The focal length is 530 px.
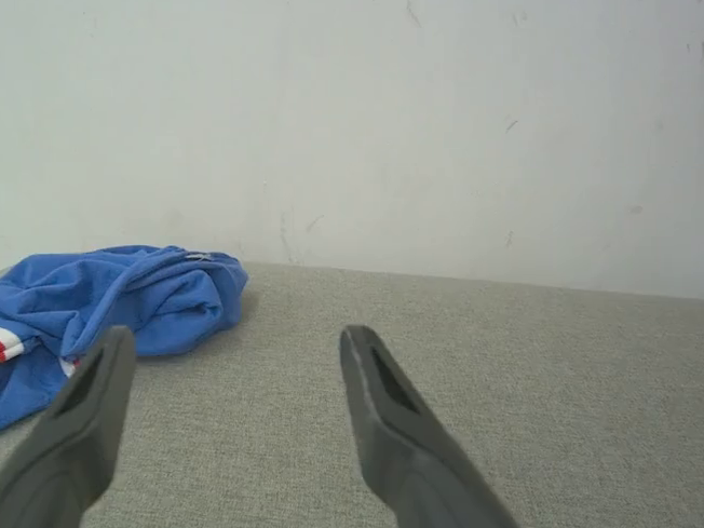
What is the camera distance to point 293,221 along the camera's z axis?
0.666m

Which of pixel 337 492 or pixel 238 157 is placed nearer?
pixel 337 492

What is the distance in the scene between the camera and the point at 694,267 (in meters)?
0.678

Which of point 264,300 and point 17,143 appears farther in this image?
point 17,143

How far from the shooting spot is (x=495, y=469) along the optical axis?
0.960 feet

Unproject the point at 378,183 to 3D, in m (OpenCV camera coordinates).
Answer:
(0.029, -0.094, 0.642)

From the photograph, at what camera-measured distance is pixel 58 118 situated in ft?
2.009

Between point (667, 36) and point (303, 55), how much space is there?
1.159ft

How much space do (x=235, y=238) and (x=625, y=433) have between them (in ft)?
1.588

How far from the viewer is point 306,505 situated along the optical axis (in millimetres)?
259

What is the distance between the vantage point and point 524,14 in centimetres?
56.4

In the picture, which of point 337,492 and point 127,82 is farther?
point 127,82

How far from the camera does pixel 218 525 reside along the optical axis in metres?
0.244

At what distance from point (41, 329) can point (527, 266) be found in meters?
0.552

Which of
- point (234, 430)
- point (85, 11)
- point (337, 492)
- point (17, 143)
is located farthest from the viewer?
point (17, 143)

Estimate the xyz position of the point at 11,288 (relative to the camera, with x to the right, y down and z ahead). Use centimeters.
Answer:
(-23.6, 1.6, 33.5)

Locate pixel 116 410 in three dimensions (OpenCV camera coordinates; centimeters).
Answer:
(-3.9, 2.5, 8.3)

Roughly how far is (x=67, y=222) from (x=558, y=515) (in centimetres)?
65.7

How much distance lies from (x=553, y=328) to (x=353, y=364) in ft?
1.253

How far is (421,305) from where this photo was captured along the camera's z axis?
1.522ft

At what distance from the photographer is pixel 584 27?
0.568 metres

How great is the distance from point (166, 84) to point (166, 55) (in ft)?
0.102

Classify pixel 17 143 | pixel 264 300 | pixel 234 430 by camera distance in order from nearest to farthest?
pixel 234 430 → pixel 264 300 → pixel 17 143
